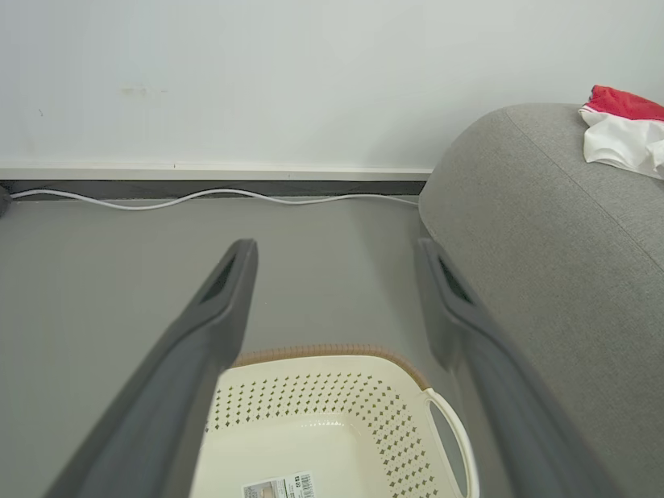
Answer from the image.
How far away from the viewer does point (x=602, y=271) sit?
38.5 cm.
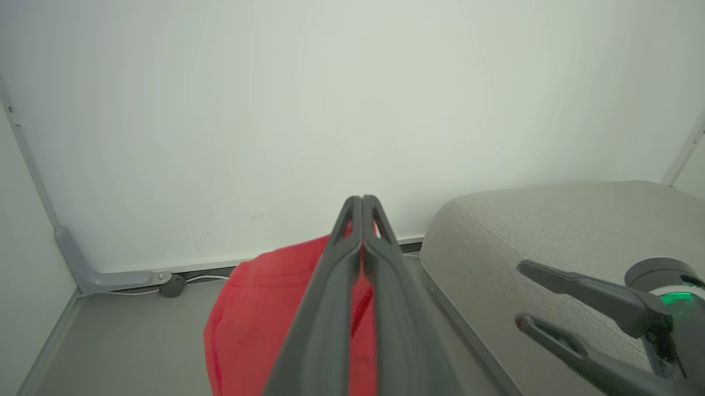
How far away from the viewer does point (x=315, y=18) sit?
49.8 cm.
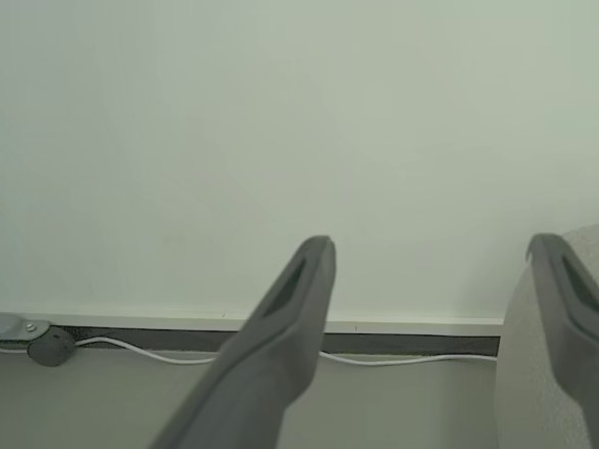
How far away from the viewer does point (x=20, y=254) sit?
76.0 cm.
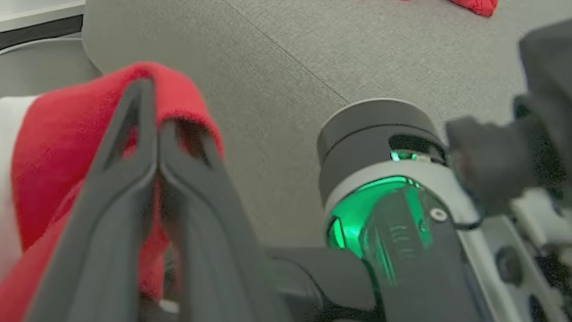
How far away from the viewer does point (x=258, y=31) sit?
47.8 cm.
